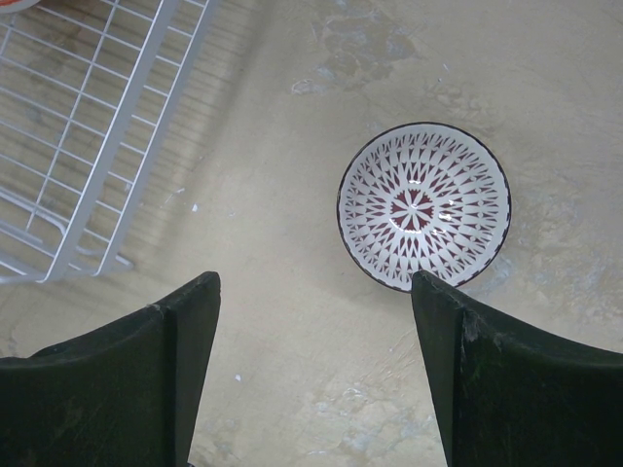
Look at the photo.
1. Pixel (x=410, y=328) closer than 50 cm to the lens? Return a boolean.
true
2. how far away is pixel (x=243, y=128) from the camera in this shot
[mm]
I'd say 357 mm.
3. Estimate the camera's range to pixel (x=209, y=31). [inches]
That's 14.1 in.
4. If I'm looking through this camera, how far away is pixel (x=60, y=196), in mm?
Roughly 376 mm from the viewpoint.
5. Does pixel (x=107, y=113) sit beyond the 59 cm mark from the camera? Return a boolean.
false
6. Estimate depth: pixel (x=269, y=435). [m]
It's 0.357 m away.
